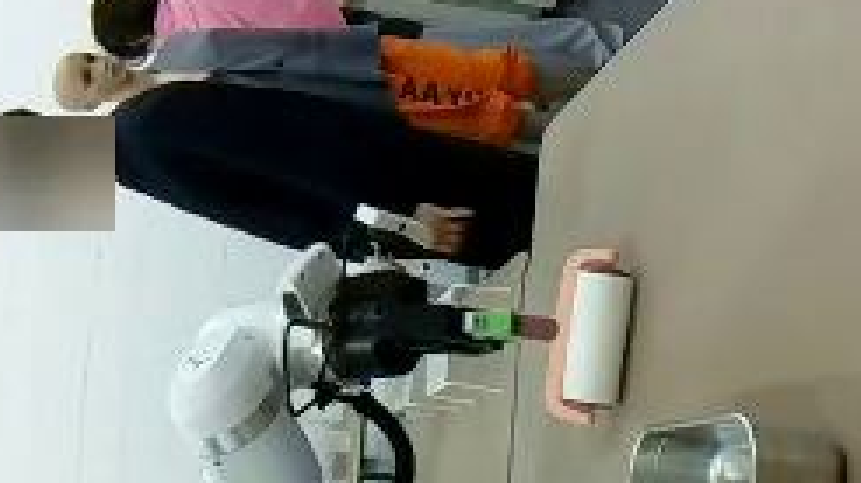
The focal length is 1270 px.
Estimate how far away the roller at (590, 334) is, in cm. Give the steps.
Real size: about 13.8 cm
Edge pixels: (577, 423), (604, 250)
Size in the image = sqrt((604 - 577)^2 + (423 - 250)^2) = 175 px
Distance from the camera = focal length * real size / size in the image = 1270 * 13.8 / 175 = 100.1 cm
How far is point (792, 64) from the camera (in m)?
0.734
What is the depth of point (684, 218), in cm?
89.3
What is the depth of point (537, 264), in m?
1.278
